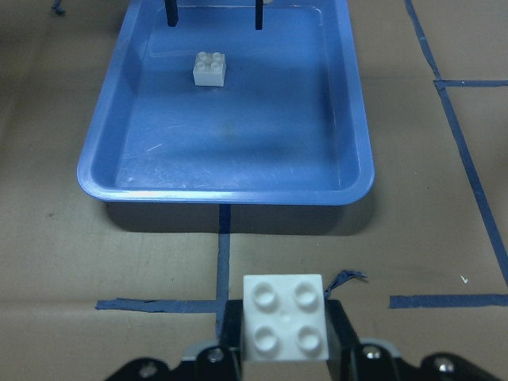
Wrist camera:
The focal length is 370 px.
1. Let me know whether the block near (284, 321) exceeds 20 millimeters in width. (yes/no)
yes
